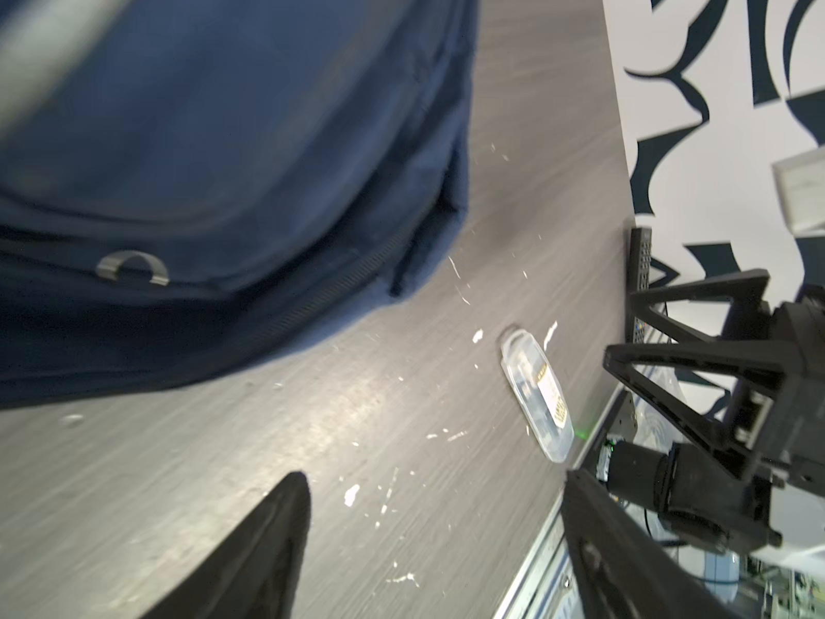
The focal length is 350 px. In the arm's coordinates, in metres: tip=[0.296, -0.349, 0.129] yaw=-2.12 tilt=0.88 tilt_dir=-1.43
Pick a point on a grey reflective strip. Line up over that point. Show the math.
Grey reflective strip: at (113, 261)
Spot straight below the gripper: (283, 414)
Offset right in the image ≈ -0.065 m
Offset up in the image ≈ 0.064 m
Image right, in the arm's axes = (cos(yaw), sin(yaw)) = (cos(-2.12), sin(-2.12)) = (-0.522, -0.853)
Image up, in the arm's axes = (-sin(yaw), cos(yaw)) = (0.853, -0.522)
Move = offset right × image right + offset up × image up = -0.065 × (-0.522, -0.853) + 0.064 × (0.853, -0.522) = (0.089, 0.022) m
Target = tip + move = (0.296, -0.349) + (0.089, 0.022) = (0.385, -0.327) m
Distance to move = √(0.089² + 0.022²) = 0.092 m
Already lined up (within 0.02 m)? 0.092 ≥ 0.02, so no
